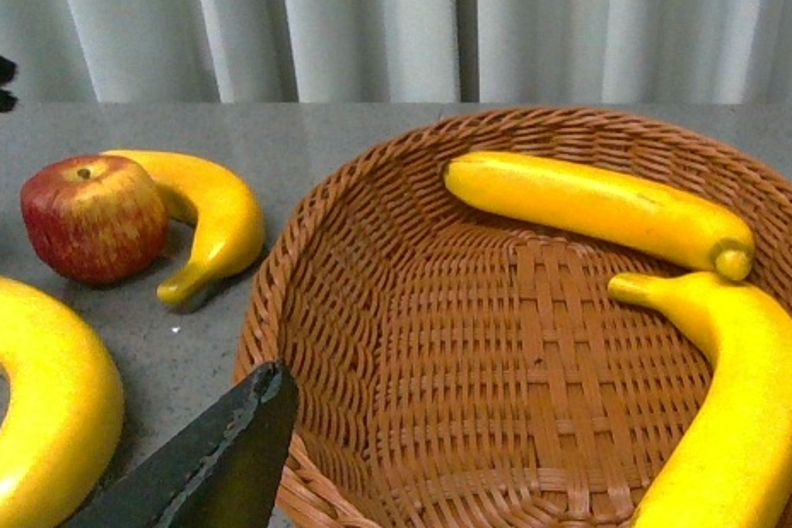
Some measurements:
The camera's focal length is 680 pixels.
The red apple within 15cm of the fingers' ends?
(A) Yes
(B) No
(B)
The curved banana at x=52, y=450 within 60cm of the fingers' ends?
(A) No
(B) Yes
(B)
